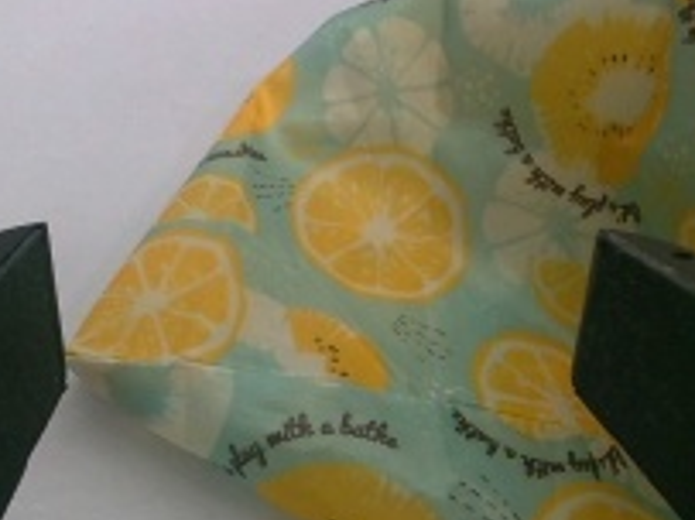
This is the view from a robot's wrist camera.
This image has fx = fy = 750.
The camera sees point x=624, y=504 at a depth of 17.2cm.
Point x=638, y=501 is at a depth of 17.3cm.
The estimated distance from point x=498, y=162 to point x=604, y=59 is 3.8cm.
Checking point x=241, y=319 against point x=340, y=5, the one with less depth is point x=241, y=319.
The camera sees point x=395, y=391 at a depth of 17.4cm.
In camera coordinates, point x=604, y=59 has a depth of 19.8cm.
